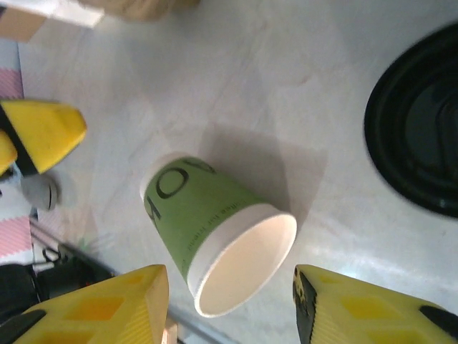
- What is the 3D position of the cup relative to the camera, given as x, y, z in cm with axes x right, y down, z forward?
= (0.1, 3.8, 15.9)
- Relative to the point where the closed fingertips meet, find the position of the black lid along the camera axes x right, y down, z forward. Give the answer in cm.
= (10.0, -6.3, 5.9)
